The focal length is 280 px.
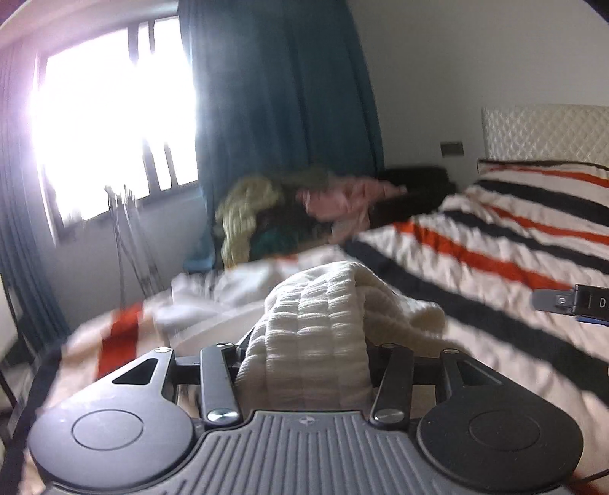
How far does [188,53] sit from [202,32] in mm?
177

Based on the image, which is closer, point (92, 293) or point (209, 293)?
point (209, 293)

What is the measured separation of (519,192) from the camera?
34.08 inches

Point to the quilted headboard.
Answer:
(543, 133)

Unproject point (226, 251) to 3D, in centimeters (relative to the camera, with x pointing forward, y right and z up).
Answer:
(133.9, -38.6, 7.2)

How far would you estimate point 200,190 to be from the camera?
1.51 metres

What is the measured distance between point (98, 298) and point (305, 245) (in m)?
1.31

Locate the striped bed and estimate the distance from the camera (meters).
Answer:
(495, 274), 0.518 meters

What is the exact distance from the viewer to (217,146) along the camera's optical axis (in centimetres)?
151.0

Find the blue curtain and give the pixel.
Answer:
[281,113]

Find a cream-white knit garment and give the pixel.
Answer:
[316,327]

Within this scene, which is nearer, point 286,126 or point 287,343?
point 287,343

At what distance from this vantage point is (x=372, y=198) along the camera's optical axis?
4.767 feet

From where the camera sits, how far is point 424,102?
156.8 centimetres

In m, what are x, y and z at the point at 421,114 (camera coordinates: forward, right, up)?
(1.639, 0.789, 1.035)

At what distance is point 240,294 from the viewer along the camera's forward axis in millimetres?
403

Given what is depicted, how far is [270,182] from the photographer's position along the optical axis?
1567 mm

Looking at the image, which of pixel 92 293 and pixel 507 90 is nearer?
pixel 507 90

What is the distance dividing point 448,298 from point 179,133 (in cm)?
179.4

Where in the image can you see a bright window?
(110,125)

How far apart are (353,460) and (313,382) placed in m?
0.04

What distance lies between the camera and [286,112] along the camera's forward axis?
1671mm
